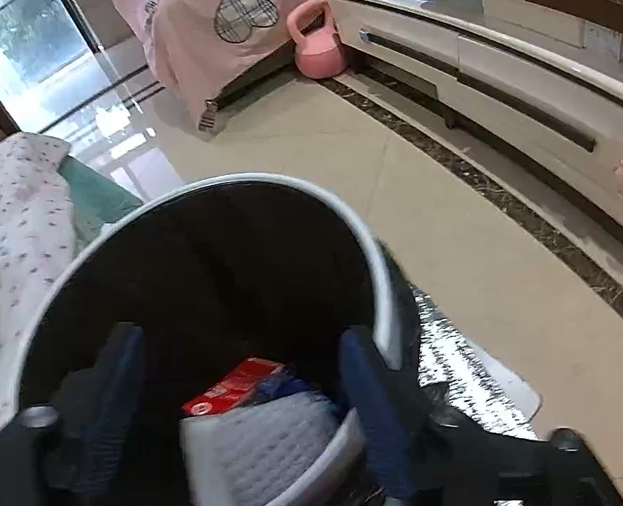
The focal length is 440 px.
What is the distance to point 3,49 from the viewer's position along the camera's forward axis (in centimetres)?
260.5

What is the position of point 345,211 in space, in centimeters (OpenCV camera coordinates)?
(1.5, -1.8, 19.2)

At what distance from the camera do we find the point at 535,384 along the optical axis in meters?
0.58

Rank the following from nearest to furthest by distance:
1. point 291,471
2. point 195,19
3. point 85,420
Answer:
point 85,420 < point 291,471 < point 195,19

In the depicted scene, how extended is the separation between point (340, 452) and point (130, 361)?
71 millimetres

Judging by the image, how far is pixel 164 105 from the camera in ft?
5.42

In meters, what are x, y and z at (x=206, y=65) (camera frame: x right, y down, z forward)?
(-0.314, -0.581, 1.231)

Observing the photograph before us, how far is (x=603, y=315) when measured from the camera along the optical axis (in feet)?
1.99

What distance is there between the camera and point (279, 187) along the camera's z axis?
0.22 metres

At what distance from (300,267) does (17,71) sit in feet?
12.44

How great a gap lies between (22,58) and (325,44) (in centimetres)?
297.3

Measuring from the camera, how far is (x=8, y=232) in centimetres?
35.0

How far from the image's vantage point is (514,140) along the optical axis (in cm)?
78.4

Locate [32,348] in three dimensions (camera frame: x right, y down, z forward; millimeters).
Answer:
(-155, 58, 205)

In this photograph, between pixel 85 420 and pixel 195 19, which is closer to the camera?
pixel 85 420

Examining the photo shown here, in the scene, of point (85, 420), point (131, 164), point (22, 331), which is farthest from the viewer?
point (131, 164)

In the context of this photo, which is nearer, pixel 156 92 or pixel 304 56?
pixel 304 56

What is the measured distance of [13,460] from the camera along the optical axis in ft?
0.19

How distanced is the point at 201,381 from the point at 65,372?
0.380 feet

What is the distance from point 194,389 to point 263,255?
0.12 metres

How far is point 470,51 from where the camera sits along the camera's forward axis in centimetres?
75.4

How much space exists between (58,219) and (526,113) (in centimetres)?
76.2

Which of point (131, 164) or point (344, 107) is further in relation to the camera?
point (131, 164)
